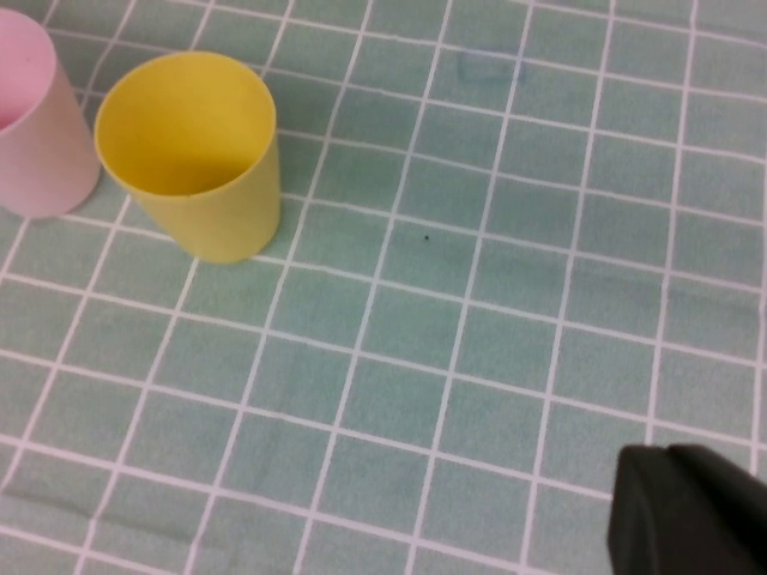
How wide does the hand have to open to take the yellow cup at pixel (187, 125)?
My estimate is 96 millimeters.
